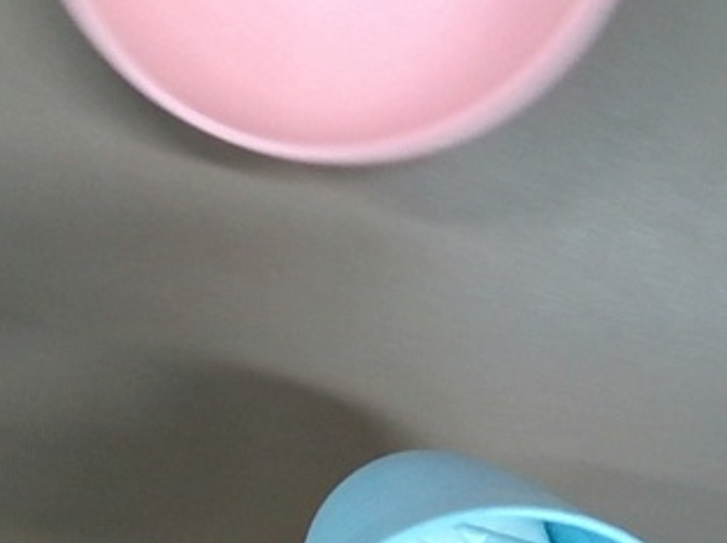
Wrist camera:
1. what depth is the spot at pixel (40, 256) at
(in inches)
9.9 inches.
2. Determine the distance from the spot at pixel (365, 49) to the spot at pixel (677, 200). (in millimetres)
95 millimetres.
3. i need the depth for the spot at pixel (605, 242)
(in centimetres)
25.3 centimetres.
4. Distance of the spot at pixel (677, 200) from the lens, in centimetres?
25.2 centimetres.
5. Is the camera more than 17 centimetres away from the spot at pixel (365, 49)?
Yes.
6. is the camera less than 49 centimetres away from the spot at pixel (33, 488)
Yes.
